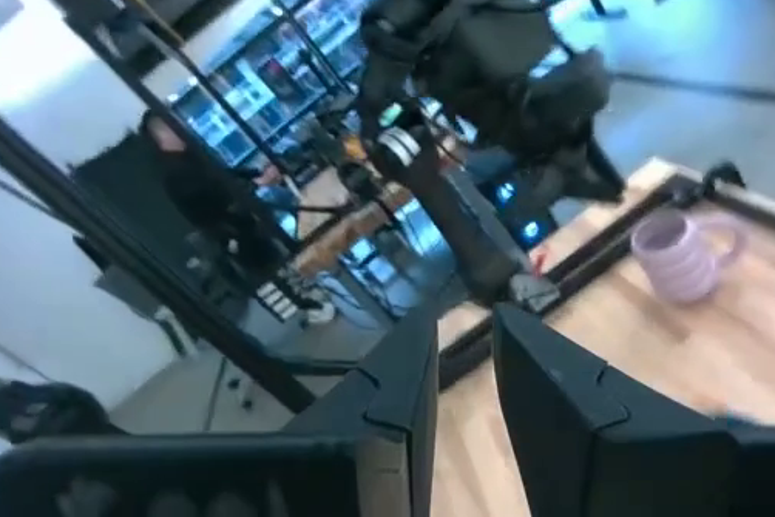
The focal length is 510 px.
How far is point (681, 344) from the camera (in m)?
0.653
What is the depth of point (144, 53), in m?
4.198
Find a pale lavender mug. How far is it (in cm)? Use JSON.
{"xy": [683, 264], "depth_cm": 65.6}
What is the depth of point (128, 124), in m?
3.929
